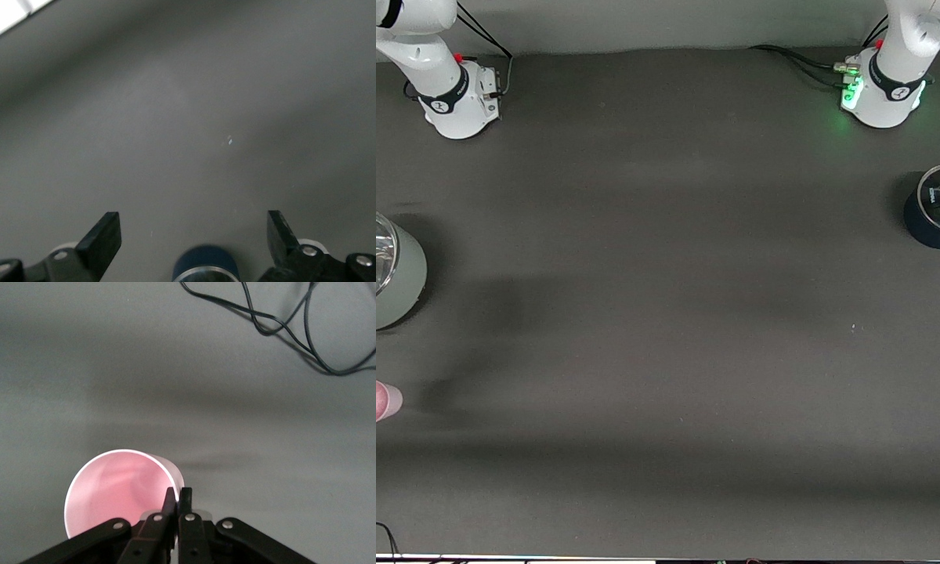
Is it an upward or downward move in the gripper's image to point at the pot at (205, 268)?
down

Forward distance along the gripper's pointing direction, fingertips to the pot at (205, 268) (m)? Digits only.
0.341

